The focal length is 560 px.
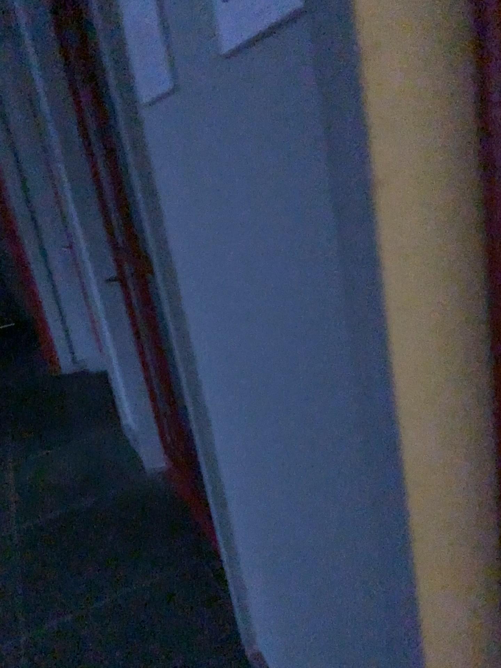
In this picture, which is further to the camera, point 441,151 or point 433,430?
point 433,430

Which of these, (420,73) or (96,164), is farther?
(96,164)

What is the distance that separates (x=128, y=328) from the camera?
241 centimetres

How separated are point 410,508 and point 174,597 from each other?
62.4 inches

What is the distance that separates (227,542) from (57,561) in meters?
1.03

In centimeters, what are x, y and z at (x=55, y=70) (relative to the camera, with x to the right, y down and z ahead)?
(-77, -101, 219)

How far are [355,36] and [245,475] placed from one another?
0.95 meters

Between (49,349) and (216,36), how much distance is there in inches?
160

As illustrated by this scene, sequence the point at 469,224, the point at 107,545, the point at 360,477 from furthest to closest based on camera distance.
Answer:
the point at 107,545, the point at 360,477, the point at 469,224

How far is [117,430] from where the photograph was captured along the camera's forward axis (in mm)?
3246

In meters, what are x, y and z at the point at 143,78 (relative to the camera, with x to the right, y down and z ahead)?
(-0.20, -0.47, 1.05)

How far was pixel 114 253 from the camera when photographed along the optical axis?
2.24 metres

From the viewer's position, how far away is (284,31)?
0.57 m

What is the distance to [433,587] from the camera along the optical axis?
22.8 inches

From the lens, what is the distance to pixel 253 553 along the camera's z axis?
4.37ft

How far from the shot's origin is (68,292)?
4184 millimetres

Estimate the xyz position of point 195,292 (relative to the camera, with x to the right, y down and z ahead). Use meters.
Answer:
(-0.11, -0.07, 1.14)

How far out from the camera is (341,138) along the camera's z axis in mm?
481

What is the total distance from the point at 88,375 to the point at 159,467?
1.77 meters

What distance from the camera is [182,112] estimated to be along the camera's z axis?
3.02 feet

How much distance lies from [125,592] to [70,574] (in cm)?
28

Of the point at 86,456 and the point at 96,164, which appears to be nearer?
the point at 96,164

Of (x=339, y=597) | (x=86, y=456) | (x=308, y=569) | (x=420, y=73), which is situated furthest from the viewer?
(x=86, y=456)
